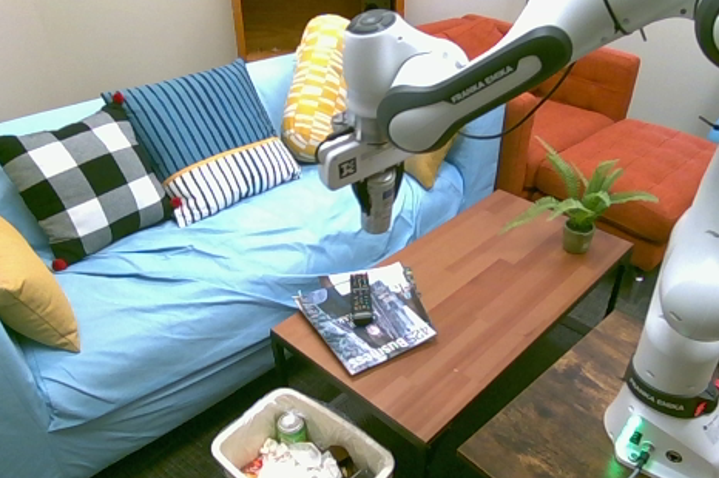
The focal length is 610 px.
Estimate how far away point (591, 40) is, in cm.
69.8
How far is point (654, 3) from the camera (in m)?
0.647
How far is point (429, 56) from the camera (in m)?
0.824
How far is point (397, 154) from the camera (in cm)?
100.7
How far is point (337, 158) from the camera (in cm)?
93.6
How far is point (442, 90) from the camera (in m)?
0.746
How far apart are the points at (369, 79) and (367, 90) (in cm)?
1.8
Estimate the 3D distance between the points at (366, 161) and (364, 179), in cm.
4.5
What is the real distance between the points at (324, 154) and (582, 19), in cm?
42.2
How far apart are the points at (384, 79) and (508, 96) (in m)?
0.199
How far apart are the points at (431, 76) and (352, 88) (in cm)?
13.5
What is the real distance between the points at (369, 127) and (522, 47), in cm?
29.0
